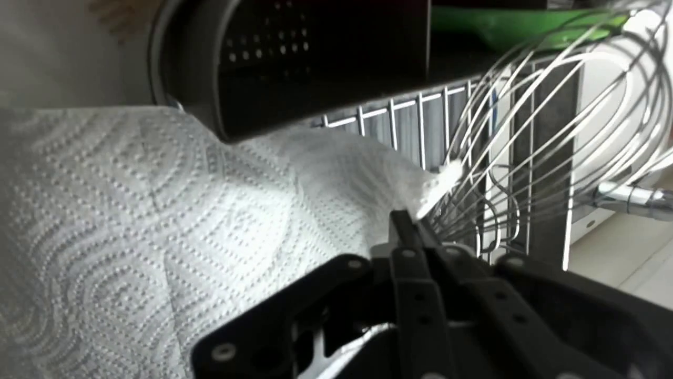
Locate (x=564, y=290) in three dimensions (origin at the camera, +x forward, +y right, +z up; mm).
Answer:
(107, 62, -27)

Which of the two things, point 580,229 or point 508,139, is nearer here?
point 508,139

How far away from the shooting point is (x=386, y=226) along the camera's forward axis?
0.575 feet

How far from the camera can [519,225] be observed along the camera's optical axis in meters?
0.376

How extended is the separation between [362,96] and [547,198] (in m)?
0.266

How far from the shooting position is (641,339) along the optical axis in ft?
0.303

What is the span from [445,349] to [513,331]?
0.018 m

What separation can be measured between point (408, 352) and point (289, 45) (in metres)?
0.210

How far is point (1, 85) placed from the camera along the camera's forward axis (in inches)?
8.06

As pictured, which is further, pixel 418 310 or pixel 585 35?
pixel 585 35

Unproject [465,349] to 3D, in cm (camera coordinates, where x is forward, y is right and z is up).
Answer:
(8.7, 2.8, -3.5)

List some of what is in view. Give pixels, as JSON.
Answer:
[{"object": "towel", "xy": [226, 221]}]

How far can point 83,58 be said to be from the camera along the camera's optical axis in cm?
22.0

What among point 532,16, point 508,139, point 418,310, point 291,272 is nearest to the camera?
point 418,310

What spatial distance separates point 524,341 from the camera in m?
0.080

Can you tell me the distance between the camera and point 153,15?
23.4cm

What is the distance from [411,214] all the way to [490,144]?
0.241 m

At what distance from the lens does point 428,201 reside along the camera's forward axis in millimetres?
163
